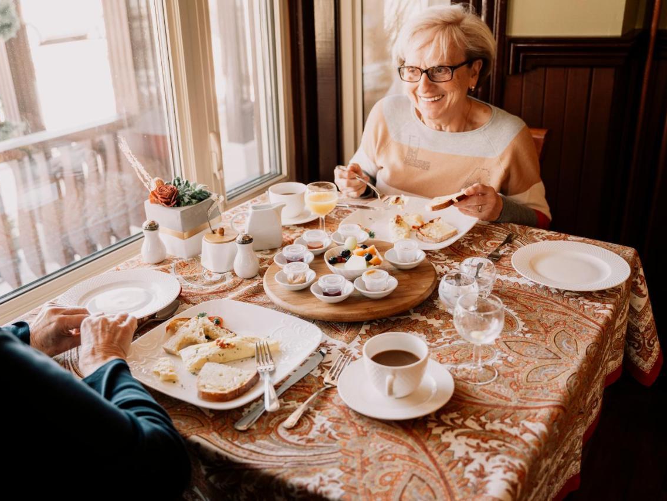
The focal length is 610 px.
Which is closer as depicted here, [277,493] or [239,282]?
[277,493]

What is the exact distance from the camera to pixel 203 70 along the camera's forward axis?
7.47 ft

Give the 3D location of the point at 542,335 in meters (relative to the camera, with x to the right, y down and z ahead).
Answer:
(0.46, 0.19, 1.34)

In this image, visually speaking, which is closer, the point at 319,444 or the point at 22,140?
the point at 319,444

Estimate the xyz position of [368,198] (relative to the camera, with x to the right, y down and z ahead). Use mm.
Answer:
(125, -189, 2206)

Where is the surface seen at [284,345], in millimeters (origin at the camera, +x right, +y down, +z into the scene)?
(-106, 205, 1323)

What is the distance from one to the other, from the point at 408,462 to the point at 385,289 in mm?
533

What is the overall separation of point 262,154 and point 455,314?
1.88 meters

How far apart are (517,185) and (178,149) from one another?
4.10ft

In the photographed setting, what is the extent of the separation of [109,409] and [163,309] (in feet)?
1.88

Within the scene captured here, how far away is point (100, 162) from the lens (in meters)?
2.11

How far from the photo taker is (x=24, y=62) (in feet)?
5.90

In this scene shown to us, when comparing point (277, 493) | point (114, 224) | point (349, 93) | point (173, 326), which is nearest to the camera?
point (277, 493)

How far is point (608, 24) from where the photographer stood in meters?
2.35

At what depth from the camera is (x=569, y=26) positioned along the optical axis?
242cm

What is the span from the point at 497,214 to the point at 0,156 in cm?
149

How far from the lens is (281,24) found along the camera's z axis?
2.72 m

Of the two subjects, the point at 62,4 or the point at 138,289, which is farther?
the point at 62,4

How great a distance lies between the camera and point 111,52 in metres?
2.07

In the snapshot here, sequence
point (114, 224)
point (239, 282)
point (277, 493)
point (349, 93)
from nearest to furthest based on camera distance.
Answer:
1. point (277, 493)
2. point (239, 282)
3. point (114, 224)
4. point (349, 93)

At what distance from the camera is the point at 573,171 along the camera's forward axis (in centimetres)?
265

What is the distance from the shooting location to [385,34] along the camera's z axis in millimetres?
2832

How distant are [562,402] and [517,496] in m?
0.25
